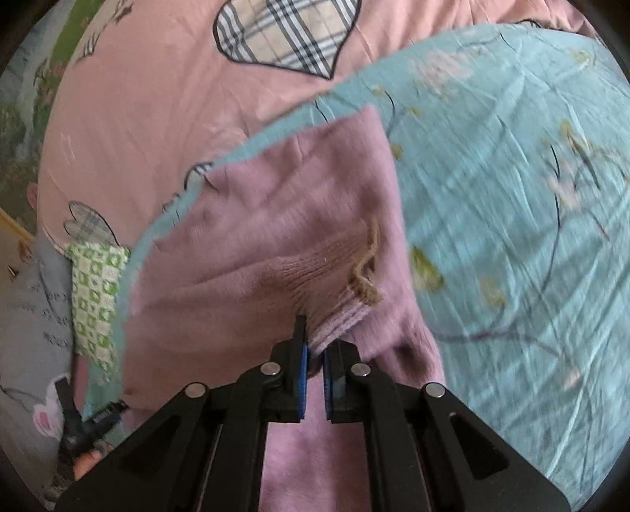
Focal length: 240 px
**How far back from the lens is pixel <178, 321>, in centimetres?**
21.8 centimetres

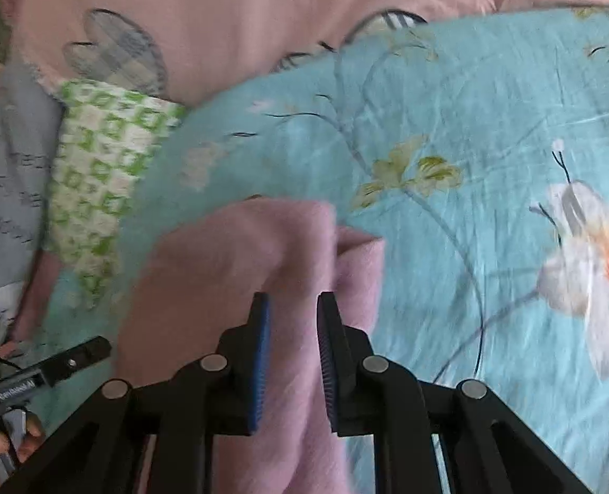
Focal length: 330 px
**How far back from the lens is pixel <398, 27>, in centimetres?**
22.8 centimetres

